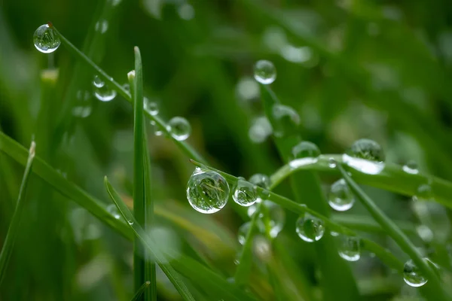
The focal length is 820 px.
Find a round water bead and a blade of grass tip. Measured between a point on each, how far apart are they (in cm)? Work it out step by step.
Round water bead: at (207, 191), depth: about 5.1 cm
Blade of grass tip: at (127, 97), depth: about 5.5 cm
Offset in the image plane: about 0.8 cm
Depth offset = 5.5 - 5.1 = 0.4 cm
Distance = sqrt(offset in the image plane^2 + depth offset^2) = sqrt(0.8^2 + 0.4^2) = 0.9 cm
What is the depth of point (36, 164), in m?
0.055
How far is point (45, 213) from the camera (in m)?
0.064
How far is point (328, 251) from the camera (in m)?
0.058
